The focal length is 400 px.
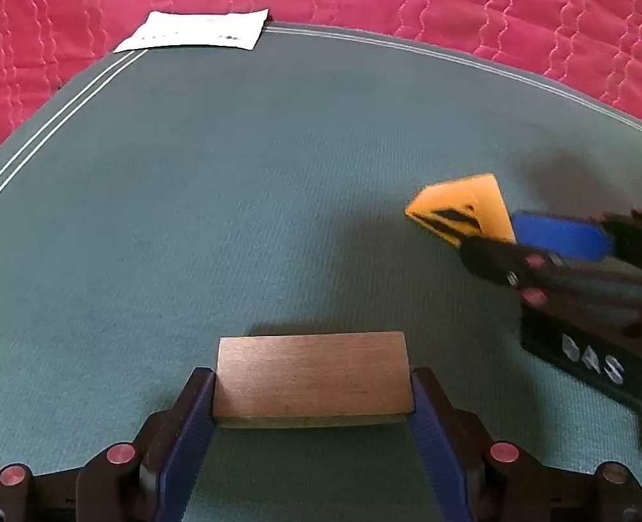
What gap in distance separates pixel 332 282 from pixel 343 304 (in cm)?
1.1

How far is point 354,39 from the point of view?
37.2 centimetres

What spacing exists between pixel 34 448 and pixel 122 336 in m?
0.057

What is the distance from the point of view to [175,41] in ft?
1.075

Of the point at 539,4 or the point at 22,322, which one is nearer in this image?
the point at 22,322

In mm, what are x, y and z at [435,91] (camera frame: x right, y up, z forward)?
(96, 143, 303)

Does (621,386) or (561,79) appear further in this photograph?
(561,79)

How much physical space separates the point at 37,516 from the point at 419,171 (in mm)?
231

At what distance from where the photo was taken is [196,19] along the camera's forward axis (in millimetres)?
365

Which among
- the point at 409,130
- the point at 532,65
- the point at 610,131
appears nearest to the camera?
the point at 409,130

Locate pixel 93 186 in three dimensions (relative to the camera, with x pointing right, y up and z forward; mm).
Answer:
(-126, 42, 192)

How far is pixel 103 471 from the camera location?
63 mm

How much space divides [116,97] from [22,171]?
99mm

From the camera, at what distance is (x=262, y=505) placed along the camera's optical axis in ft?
0.343

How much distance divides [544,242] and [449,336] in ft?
0.230

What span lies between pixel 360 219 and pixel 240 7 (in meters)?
0.356

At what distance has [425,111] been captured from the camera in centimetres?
27.6

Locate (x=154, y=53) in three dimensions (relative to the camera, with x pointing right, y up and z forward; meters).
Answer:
(-0.158, 0.199, 0.319)

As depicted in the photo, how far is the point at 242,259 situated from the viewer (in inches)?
6.63

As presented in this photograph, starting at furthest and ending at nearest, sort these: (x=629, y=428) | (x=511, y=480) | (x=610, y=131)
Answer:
1. (x=610, y=131)
2. (x=629, y=428)
3. (x=511, y=480)

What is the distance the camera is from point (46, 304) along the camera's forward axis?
14.1 cm

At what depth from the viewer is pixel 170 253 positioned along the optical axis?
6.56 inches
